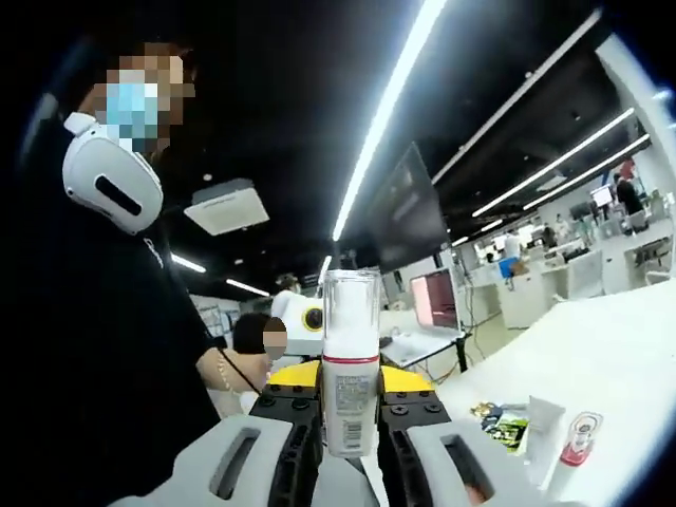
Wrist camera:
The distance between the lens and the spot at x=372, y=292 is 102mm.
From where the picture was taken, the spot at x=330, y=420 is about 100mm away.
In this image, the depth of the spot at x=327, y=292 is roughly 103mm.
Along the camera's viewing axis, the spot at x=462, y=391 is 519mm out.
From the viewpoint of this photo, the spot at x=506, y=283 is 2388mm away.
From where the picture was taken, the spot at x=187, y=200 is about 2033mm away.
